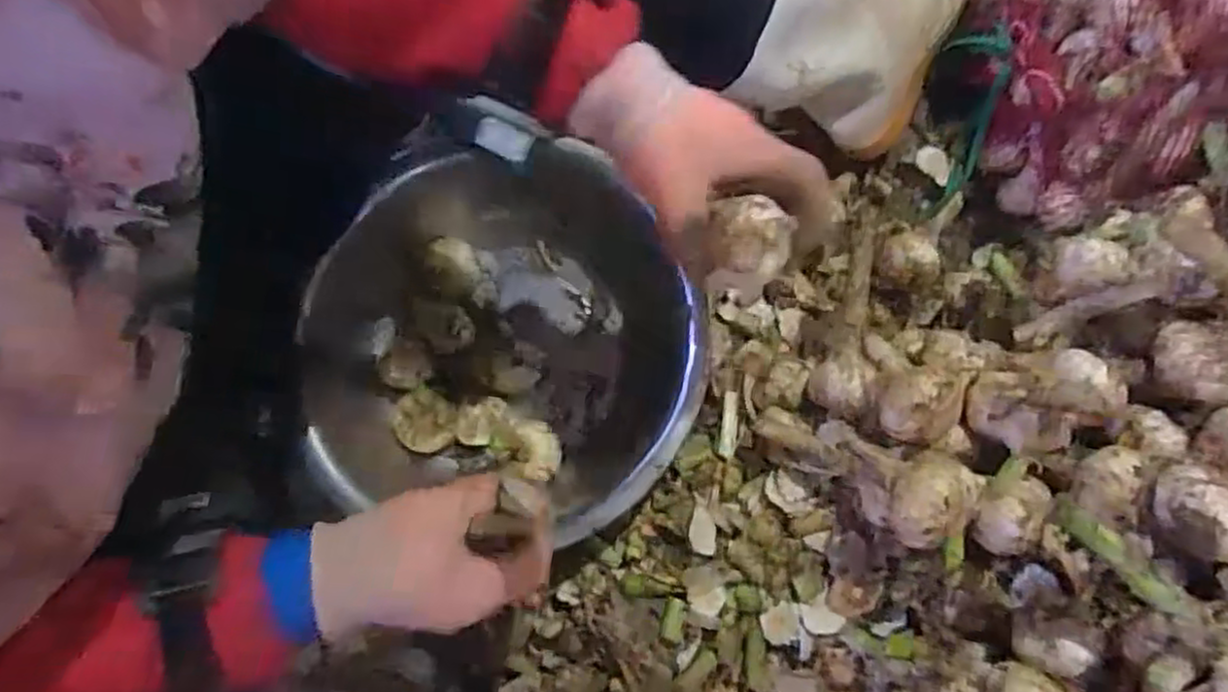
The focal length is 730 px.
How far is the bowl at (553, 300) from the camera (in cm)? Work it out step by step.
Edge pixels: (558, 137), (558, 550)
Actual size ≈ 32.6 cm
Size in the image = 550 − 137 = 413 px
Depth = focal length × actual size ÷ size in the image = 730 × 32.6 ÷ 413 = 57.6 cm
